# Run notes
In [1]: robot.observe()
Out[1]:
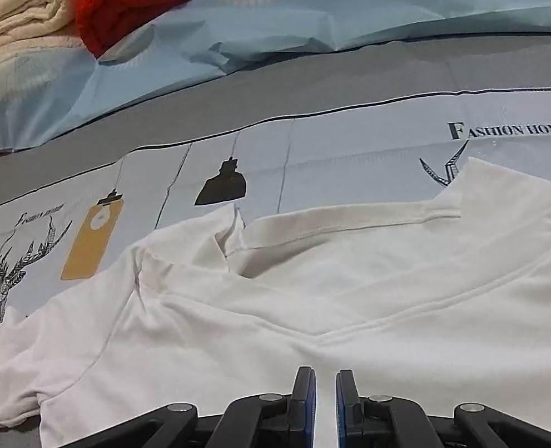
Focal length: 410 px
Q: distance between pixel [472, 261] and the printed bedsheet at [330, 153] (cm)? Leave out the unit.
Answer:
18.5
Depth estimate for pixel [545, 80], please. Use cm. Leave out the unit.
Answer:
38.5
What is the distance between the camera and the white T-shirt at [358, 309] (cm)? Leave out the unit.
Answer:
28.5
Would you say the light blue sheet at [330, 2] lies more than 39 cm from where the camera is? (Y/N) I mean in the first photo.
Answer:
Y
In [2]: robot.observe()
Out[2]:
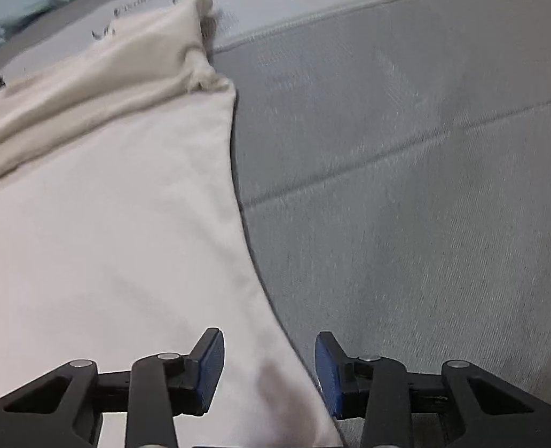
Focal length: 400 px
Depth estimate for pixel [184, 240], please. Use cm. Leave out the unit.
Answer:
25.1
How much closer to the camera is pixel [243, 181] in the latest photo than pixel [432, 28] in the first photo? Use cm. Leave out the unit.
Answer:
22.5
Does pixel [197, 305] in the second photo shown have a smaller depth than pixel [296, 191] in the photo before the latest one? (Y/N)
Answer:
Y
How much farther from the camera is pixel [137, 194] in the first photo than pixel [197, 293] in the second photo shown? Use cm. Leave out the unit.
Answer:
25.2
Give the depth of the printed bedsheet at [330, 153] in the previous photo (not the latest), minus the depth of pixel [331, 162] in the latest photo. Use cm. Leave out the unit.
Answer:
14.8
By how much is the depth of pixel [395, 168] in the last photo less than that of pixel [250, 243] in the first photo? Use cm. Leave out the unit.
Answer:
11.3
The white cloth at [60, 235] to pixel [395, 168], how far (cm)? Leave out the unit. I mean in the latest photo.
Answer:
25.1
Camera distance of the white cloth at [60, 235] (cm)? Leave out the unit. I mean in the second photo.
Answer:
28.3
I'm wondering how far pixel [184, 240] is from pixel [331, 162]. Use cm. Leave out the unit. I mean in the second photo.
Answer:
10.8
